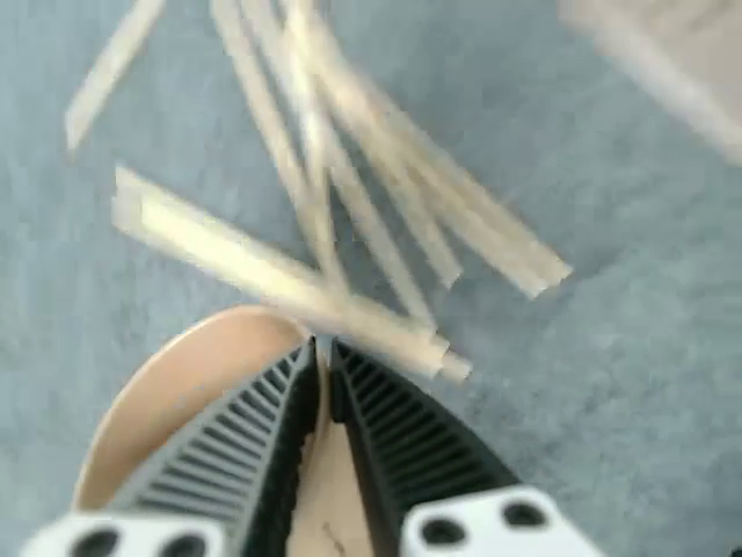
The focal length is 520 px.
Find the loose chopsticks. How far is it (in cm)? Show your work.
Position in the image: (266, 273)
Edges: (115, 194), (463, 379)
Size in the image = sqrt((463 - 115)**2 + (379 - 194)**2) = 394 px
Real size ~ 21.1 cm
Depth = focal length * real size / size in the image = 520 * 21.1 / 394 = 27.8 cm
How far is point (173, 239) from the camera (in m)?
0.28
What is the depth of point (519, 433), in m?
0.28
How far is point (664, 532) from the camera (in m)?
0.27
